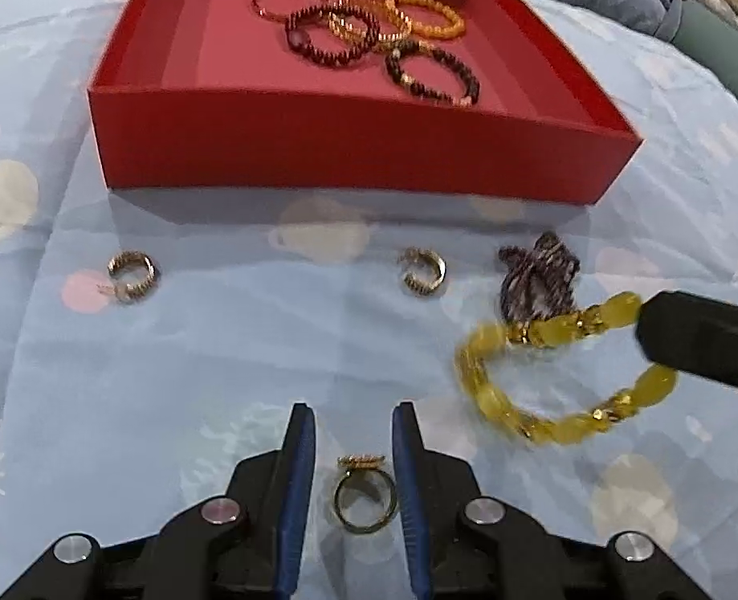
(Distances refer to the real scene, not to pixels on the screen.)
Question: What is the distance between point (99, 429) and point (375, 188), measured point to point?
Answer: About 0.144 metres apart.

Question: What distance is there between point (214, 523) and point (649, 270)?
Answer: It's about 0.242 metres.

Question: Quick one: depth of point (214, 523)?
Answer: Point (214, 523) sits about 0.074 metres away.

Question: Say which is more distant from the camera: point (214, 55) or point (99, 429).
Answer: Probably point (214, 55).

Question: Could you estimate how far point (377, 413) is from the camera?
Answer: It's 0.158 metres away.

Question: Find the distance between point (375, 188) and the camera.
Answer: Maybe 0.208 metres.

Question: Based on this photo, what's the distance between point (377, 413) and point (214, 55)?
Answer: 0.212 metres or so.

